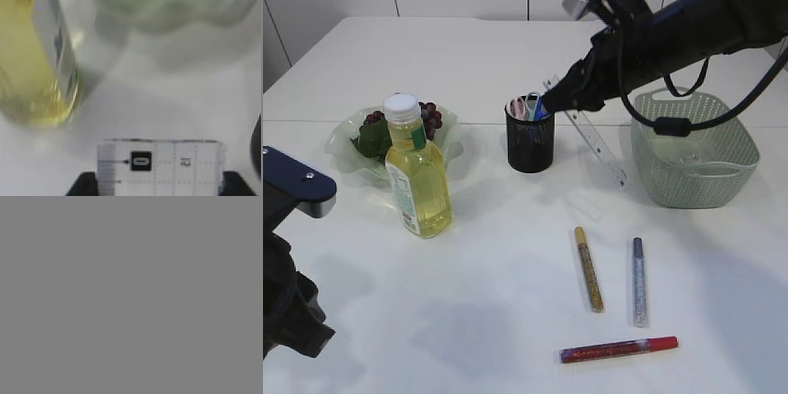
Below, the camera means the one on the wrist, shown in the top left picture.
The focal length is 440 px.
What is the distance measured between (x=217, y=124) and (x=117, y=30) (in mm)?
124

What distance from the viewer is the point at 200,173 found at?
0.11 metres

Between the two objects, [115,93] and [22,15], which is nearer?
[22,15]

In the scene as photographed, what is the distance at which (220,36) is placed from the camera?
1.257 ft

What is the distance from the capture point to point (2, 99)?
0.33 metres

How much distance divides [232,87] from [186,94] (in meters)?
0.04

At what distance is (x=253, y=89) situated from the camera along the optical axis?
14.04 inches

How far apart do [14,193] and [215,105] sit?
167 mm

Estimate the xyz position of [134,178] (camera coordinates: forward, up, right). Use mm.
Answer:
(110, -20, 1)

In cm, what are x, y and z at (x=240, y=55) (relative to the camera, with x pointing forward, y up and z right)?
(37.2, 3.6, 9.4)

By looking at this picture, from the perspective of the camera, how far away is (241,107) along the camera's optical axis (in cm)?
34.9

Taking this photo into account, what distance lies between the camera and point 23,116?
0.34 metres

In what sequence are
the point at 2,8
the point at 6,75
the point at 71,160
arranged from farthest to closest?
the point at 71,160, the point at 6,75, the point at 2,8

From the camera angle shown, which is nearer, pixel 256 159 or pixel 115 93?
pixel 256 159

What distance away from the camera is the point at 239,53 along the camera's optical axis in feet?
1.22

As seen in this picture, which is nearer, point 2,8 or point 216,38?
point 2,8

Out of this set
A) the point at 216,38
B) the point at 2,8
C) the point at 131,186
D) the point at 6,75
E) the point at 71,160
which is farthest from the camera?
the point at 216,38

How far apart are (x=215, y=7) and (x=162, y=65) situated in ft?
0.21

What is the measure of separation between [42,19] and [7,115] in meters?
0.11

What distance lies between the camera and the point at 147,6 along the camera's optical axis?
1.319 ft

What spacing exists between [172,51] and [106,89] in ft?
0.22

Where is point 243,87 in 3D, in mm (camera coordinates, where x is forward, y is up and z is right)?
(358, 9, 92)

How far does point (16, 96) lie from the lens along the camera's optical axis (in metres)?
0.32
